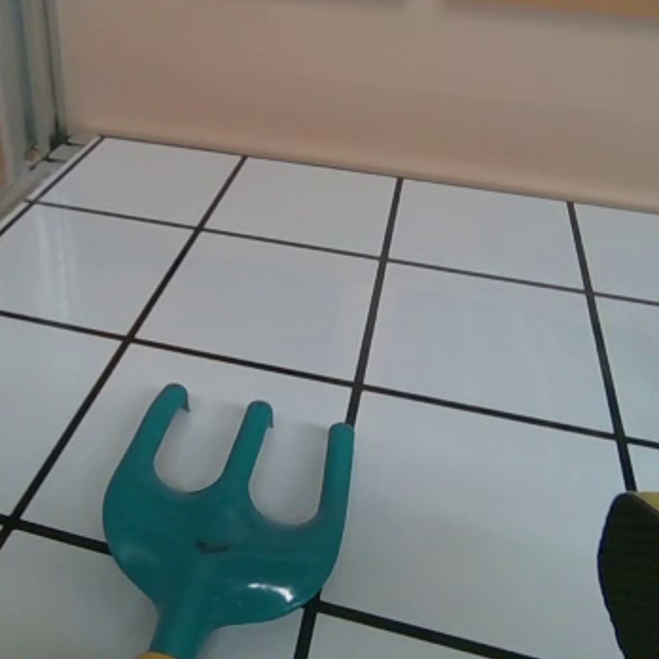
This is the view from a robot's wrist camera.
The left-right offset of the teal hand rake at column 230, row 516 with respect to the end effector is 0.2 centimetres to the left.
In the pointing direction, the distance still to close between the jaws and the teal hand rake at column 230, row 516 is 9.6 centimetres.
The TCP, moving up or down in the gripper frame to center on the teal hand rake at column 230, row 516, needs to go 9.6 centimetres down.
